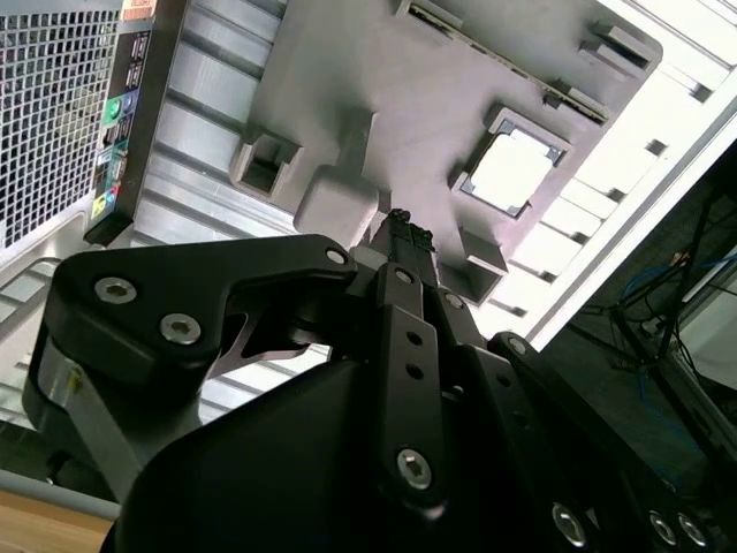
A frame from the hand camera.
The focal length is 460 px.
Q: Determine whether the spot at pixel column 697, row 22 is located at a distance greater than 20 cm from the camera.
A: yes
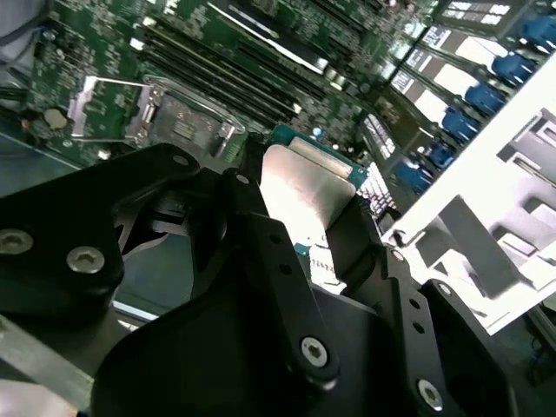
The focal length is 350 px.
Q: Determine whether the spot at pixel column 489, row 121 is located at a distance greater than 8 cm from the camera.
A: yes
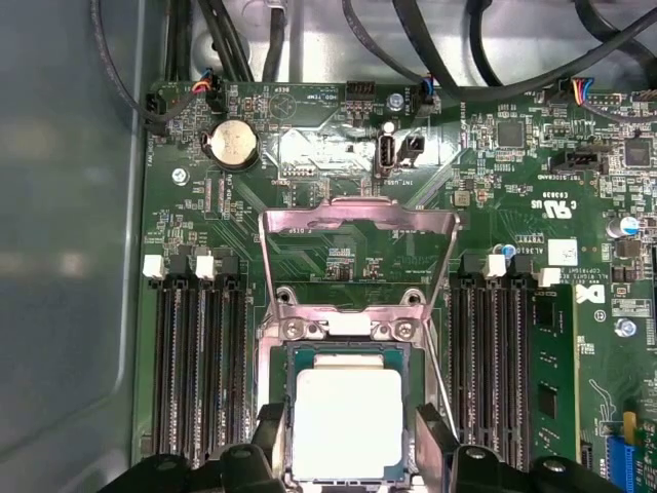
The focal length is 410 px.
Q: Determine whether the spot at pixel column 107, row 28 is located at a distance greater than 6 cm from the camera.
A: yes
